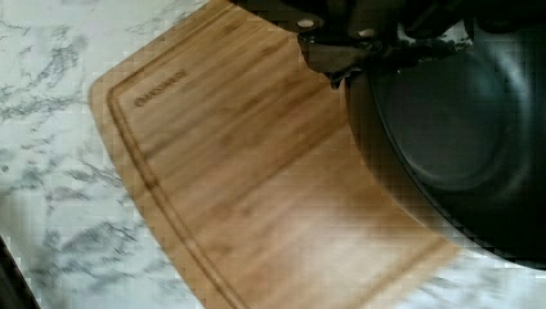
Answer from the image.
How far is the spot at pixel x=28, y=116 from the spot at pixel x=7, y=50 in millimetres?
Answer: Approximately 70 millimeters.
The spot at pixel x=28, y=116 is less than 200 millimeters from camera, true?
Answer: No.
Is the spot at pixel x=7, y=50 out past 200 millimeters from the camera?
Answer: Yes.
Find the depth of the spot at pixel x=245, y=162. In millimetres, please.
Answer: Approximately 323 millimeters.
Estimate the camera's range to the spot at pixel x=301, y=236. In millimetres, please.
Answer: Approximately 313 millimeters.
